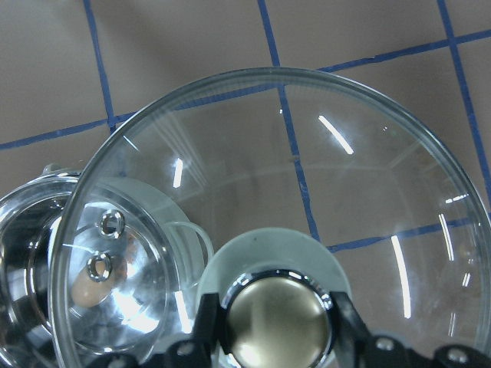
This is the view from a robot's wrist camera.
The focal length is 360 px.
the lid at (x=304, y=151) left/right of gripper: right
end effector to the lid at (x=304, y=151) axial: 0.322 metres
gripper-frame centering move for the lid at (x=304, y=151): right 0.063 metres; up 0.066 metres
